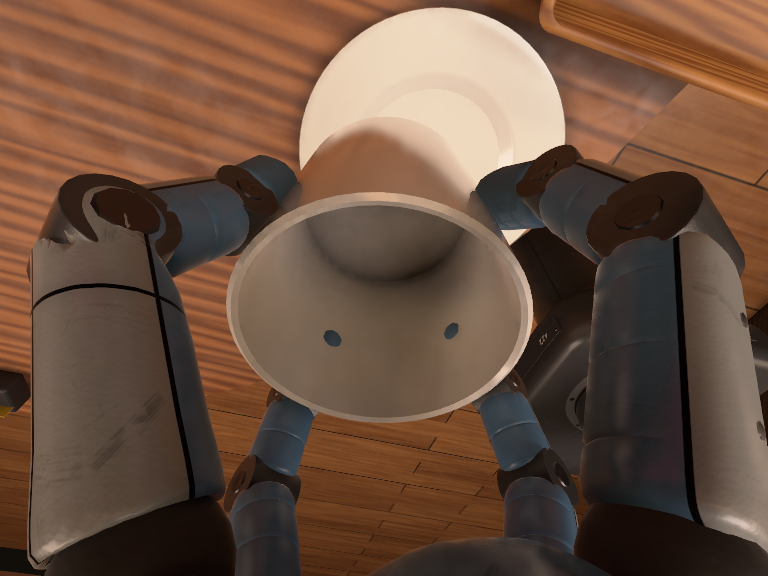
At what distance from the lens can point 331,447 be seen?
2.093 metres

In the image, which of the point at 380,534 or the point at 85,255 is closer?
the point at 85,255

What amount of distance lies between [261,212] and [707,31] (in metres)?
0.417

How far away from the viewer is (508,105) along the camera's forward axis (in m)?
0.347

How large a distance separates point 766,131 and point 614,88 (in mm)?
1152

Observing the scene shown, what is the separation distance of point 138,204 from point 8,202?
544mm

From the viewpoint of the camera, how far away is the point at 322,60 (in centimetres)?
34.2

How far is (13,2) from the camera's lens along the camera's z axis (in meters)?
0.324

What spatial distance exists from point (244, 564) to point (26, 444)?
3009 millimetres

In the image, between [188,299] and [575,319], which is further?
[188,299]

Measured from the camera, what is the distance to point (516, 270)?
9.2cm

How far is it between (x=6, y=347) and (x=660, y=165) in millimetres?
1568

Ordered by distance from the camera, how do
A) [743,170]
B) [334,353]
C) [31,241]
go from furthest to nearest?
[743,170]
[31,241]
[334,353]

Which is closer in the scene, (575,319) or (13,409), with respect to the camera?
(575,319)

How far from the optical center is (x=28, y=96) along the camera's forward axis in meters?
0.367

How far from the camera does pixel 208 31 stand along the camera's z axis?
1.087ft

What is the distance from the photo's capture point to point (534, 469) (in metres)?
0.116

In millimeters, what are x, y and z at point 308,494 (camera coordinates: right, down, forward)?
(-480, 1312, 2423)

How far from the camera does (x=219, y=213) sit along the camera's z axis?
79 millimetres

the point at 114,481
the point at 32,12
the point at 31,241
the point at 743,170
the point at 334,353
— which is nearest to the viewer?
the point at 114,481

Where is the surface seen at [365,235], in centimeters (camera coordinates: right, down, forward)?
(-0.8, -2.4, 17.5)

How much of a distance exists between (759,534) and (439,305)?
12.7 centimetres

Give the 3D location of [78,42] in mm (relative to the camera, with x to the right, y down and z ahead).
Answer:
(-272, -218, 339)
